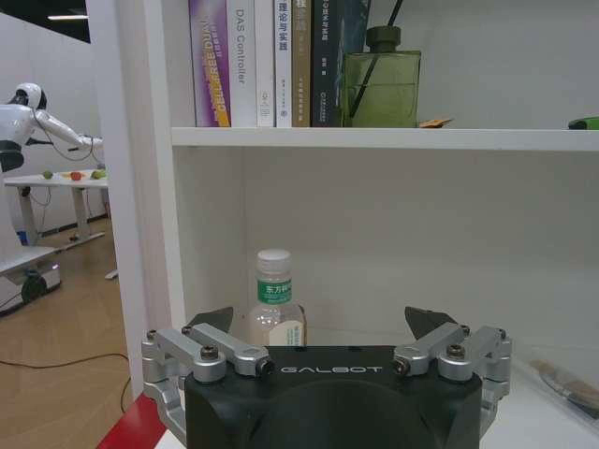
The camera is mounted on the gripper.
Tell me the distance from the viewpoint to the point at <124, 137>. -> approximately 64.0 centimetres
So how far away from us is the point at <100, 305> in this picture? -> approximately 241.8 centimetres
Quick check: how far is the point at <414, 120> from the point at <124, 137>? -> approximately 48.7 centimetres
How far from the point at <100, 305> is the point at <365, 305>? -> approximately 231.1 centimetres
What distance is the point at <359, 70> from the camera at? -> approximately 43.8 centimetres
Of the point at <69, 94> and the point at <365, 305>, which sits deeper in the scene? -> the point at <69, 94>
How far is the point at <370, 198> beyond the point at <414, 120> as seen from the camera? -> approximately 15.8 centimetres
